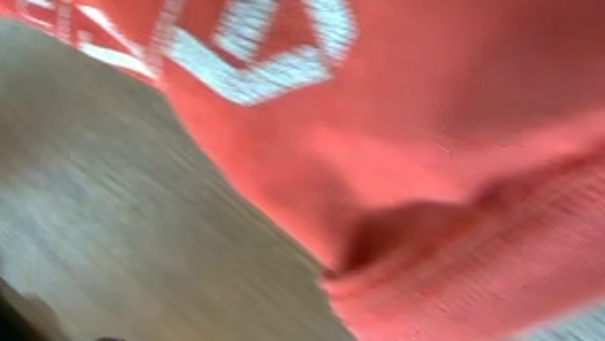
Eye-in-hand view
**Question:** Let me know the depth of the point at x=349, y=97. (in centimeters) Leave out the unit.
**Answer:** 16.4

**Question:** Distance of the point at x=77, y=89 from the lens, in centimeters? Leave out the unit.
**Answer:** 21.5

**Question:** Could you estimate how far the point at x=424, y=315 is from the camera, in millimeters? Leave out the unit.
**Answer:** 187

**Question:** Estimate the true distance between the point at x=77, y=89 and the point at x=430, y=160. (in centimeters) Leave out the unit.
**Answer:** 12.2

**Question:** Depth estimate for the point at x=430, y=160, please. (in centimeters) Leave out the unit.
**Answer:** 16.3

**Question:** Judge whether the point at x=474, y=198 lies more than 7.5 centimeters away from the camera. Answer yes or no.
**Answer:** Yes.

